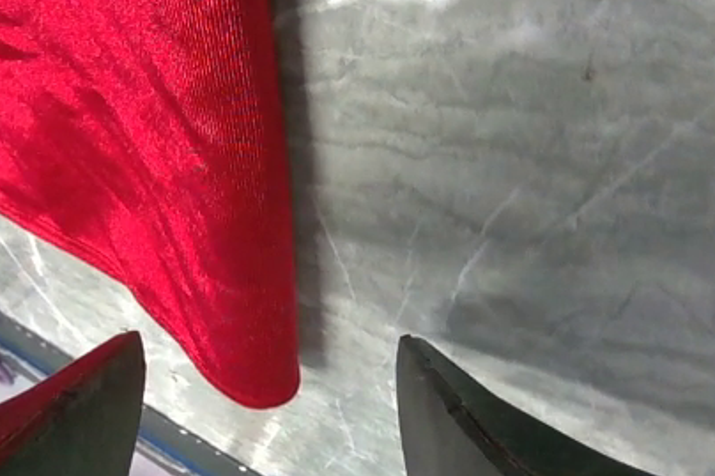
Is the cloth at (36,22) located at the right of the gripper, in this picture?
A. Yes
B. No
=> B.
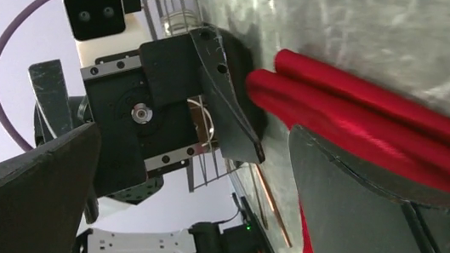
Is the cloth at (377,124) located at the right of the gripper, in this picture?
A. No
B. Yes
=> B.
